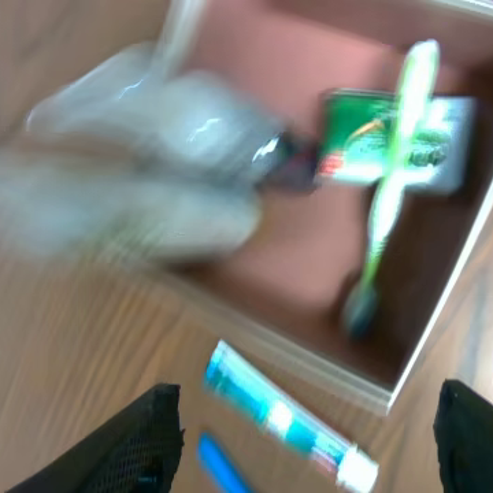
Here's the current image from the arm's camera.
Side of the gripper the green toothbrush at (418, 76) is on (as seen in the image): right
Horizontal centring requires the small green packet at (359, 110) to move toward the left.
